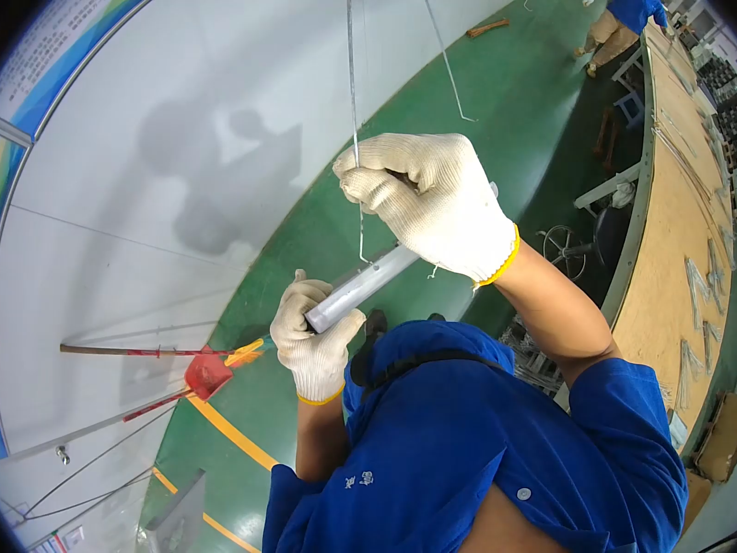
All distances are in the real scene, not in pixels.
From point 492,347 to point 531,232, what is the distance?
1194mm

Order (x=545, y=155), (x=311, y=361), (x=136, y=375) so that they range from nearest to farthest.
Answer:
(x=311, y=361) < (x=136, y=375) < (x=545, y=155)

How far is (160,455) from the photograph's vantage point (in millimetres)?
1219

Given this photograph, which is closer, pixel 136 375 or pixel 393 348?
pixel 393 348

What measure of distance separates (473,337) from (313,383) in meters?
0.316

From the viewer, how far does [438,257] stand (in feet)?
0.603

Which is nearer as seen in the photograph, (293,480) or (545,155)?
(293,480)

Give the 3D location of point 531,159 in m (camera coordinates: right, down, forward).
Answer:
(0.972, -0.727, 1.411)

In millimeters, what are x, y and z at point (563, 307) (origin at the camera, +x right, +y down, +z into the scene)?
(178, 26, 215)

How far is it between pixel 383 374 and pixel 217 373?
1.309 meters

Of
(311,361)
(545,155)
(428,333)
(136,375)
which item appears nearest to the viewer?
(311,361)

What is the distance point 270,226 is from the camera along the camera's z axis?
4.299 ft

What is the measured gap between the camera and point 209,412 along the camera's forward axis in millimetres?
1250

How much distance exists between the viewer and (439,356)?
43.1cm

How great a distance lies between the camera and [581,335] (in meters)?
0.226

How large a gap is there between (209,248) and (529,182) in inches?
66.49

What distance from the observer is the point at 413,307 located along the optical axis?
1334mm

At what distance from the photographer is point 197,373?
132.3cm

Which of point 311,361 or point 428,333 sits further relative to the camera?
point 428,333

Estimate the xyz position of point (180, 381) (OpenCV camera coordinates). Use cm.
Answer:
(-103.0, 54.8, 122.2)

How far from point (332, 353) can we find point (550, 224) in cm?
155.9

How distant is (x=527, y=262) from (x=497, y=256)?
3.4cm

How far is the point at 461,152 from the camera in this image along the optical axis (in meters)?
0.150
